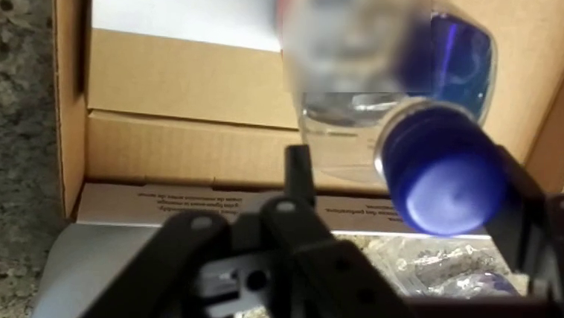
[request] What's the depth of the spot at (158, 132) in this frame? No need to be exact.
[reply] About 34 cm.
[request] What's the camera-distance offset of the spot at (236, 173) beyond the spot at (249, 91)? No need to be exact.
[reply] 6 cm, approximately.
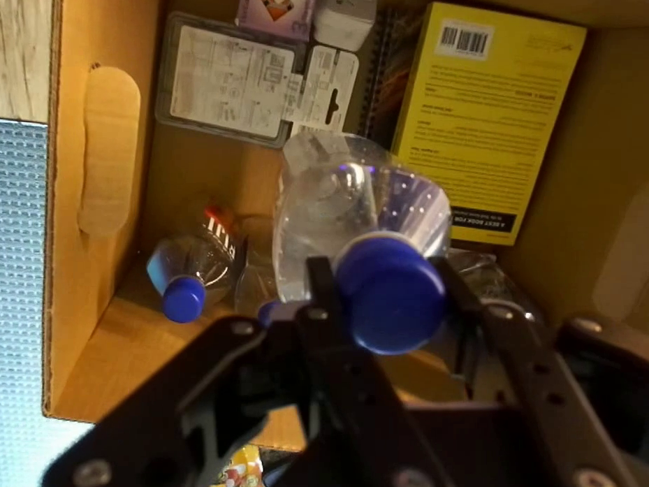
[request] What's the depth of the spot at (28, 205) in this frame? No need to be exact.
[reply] About 132 cm.
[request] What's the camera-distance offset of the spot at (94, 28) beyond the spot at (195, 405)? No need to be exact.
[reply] 18 cm, approximately.
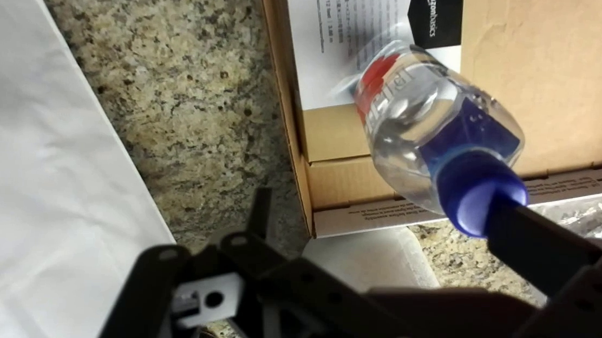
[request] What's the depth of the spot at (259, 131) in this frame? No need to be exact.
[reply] About 35 cm.
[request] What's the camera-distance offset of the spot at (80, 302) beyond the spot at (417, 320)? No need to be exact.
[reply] 12 cm, approximately.
